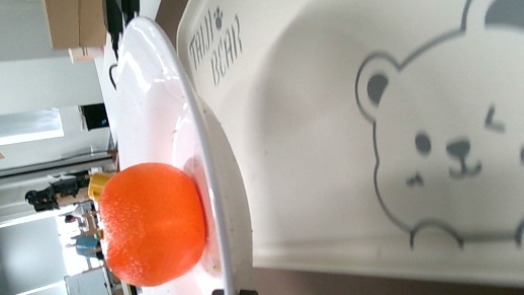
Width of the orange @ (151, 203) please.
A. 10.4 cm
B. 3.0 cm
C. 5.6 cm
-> C.
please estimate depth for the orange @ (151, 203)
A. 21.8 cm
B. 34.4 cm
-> A.
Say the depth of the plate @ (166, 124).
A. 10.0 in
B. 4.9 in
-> A.
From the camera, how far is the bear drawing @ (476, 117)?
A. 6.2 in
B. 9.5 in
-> A.
